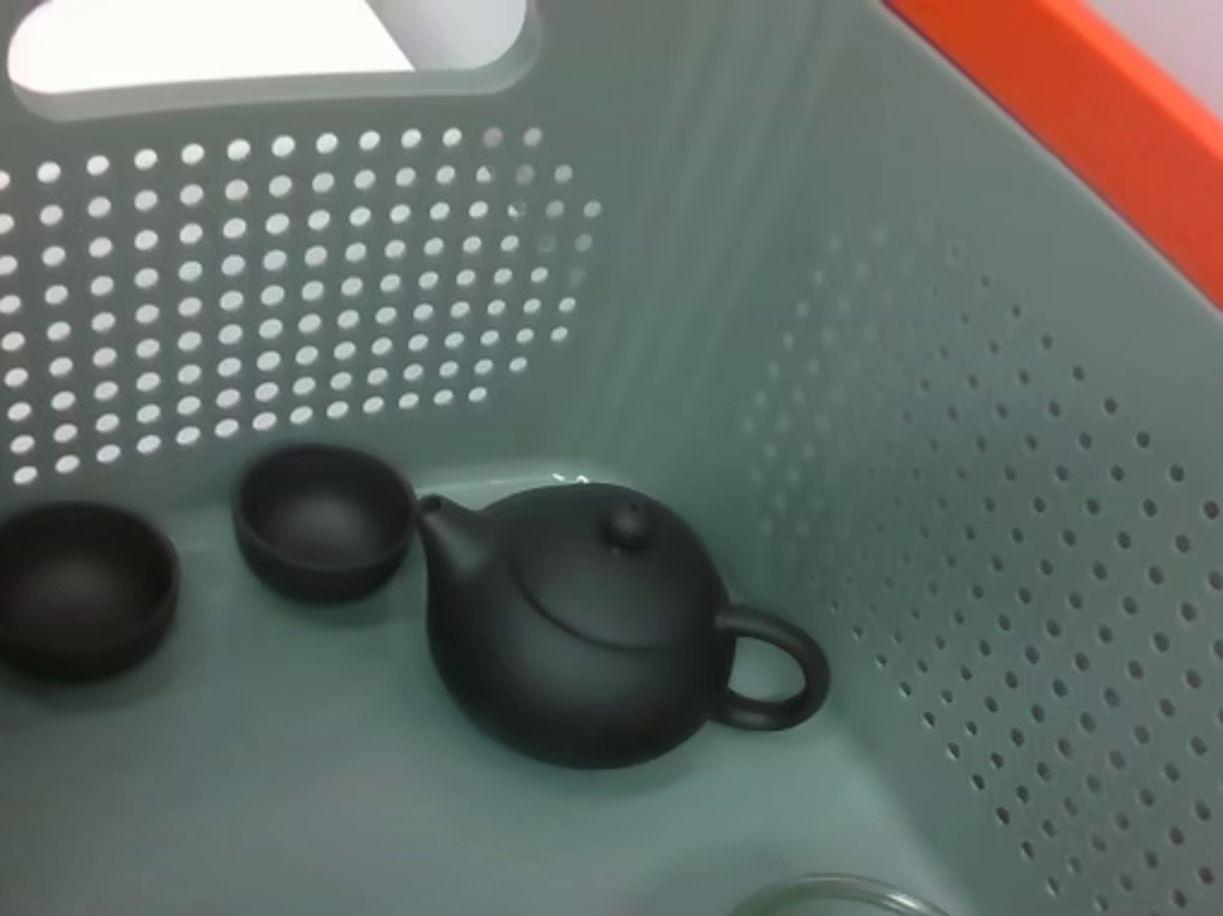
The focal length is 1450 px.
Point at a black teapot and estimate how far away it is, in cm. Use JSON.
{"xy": [582, 623], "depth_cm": 35.9}
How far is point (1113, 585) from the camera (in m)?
0.321
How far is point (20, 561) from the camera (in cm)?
35.5
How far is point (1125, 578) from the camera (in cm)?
31.8
